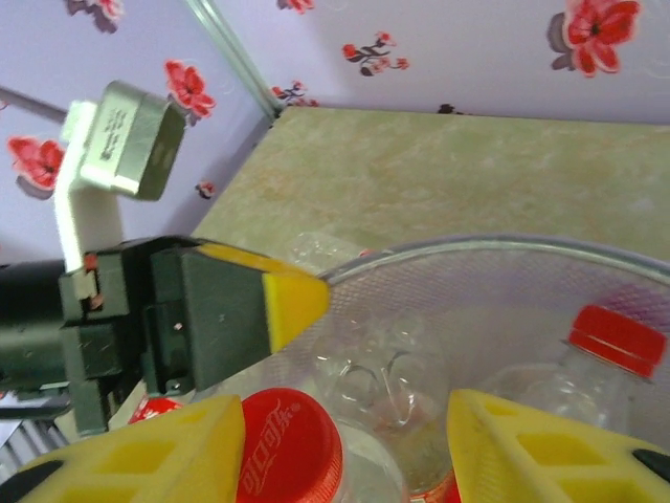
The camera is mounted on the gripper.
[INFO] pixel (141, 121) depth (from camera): 0.156 meters.
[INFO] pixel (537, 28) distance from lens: 0.473 meters.
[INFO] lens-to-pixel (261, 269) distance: 0.172 meters.
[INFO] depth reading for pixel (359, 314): 0.203 meters.
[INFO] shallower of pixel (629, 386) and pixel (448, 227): Pixel (629, 386).
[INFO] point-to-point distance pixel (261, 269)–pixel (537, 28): 0.484 meters.
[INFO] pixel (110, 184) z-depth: 0.157 meters.
